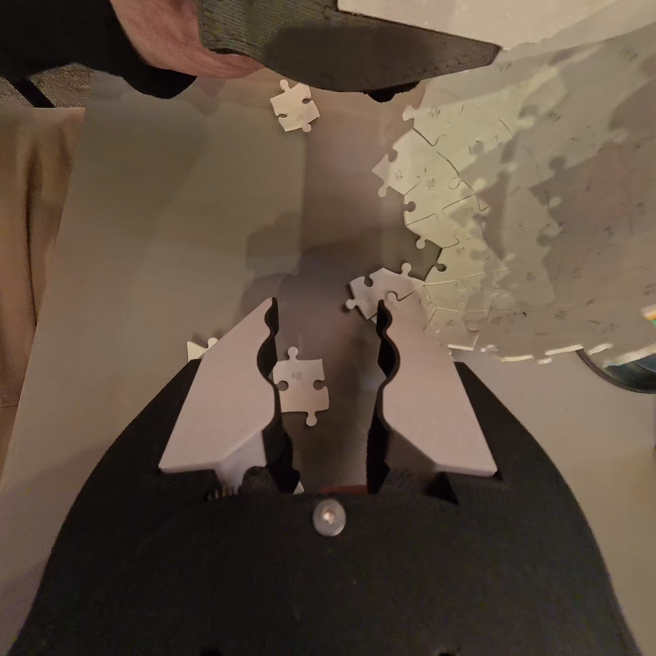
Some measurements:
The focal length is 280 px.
- Which of the spot at pixel column 317, row 143 and the spot at pixel column 341, row 471 is the camera farther from?
- The spot at pixel column 317, row 143
- Range to the spot at pixel column 96, row 371? (in centimetres)
- 14.5 cm
- How far does the spot at pixel column 591, row 491 lie from the point of view of this shot? (in centimetres)
- 14.8 cm
- Length of the straight line joining the spot at pixel column 502, row 367 and the spot at pixel column 317, row 143? (in centimetres)
- 17.9 cm
- what is distance between the spot at pixel column 341, row 471 and the spot at pixel column 591, row 491
(in centimetres)
- 13.6 cm
- How far is the spot at pixel column 96, row 371 to the spot at pixel column 370, row 455? (in centimetres)
- 15.1 cm
- Need depth of the spot at pixel column 553, row 388 from the camera. (in centimetres)
- 15.8 cm
